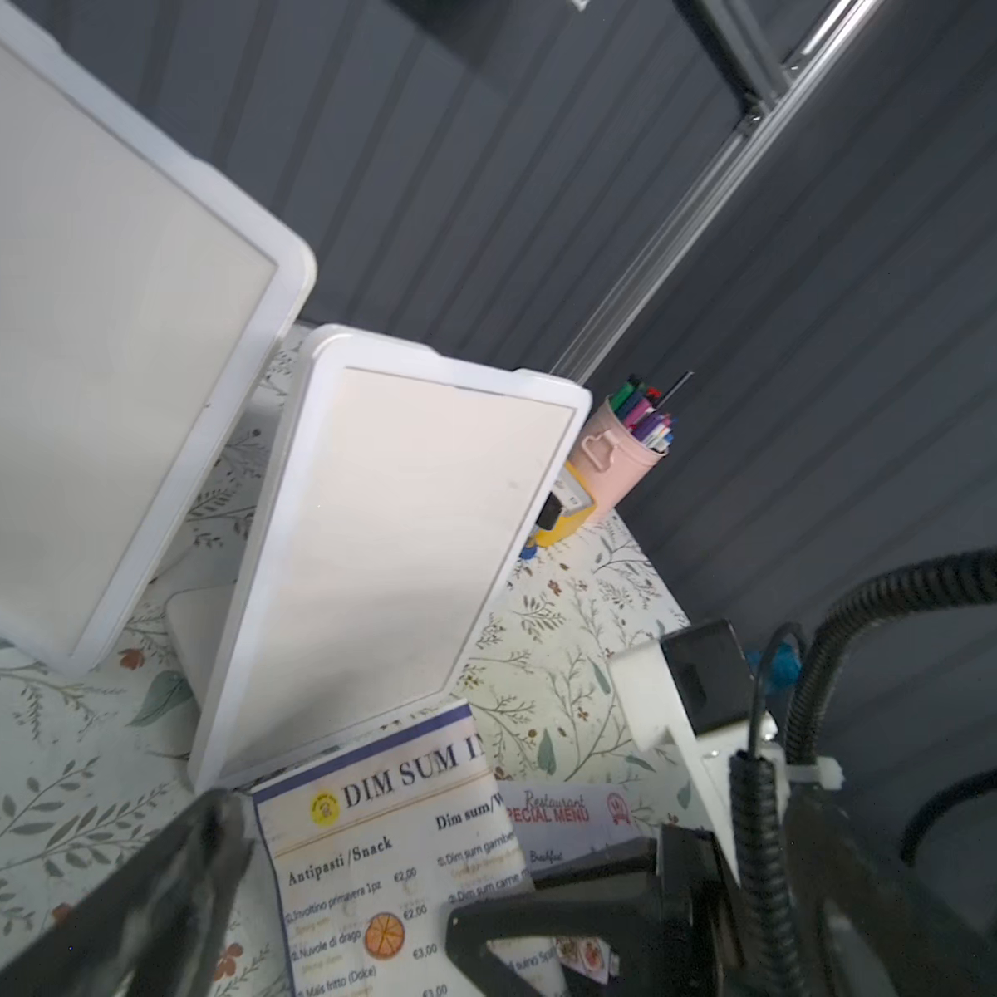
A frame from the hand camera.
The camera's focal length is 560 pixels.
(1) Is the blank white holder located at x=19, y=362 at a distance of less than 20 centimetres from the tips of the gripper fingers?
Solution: No
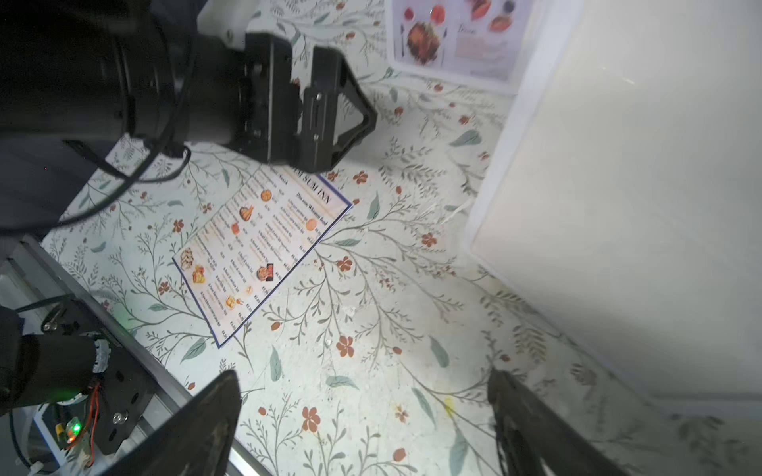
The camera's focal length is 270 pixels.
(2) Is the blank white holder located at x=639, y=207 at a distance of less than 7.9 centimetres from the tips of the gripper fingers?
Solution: No
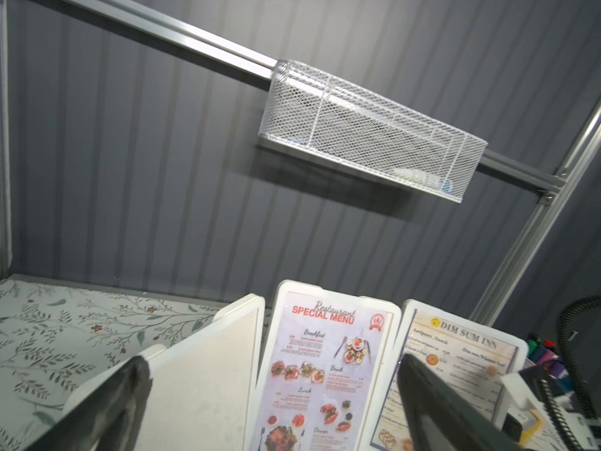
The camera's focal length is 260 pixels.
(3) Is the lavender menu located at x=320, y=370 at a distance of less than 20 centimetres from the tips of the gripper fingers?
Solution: No
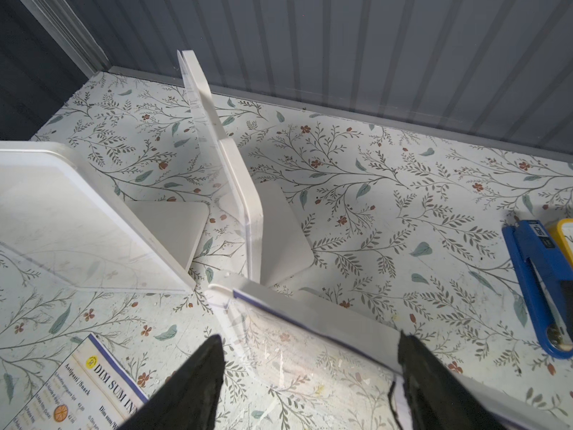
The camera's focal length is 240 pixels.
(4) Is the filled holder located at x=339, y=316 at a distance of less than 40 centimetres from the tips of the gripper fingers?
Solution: Yes
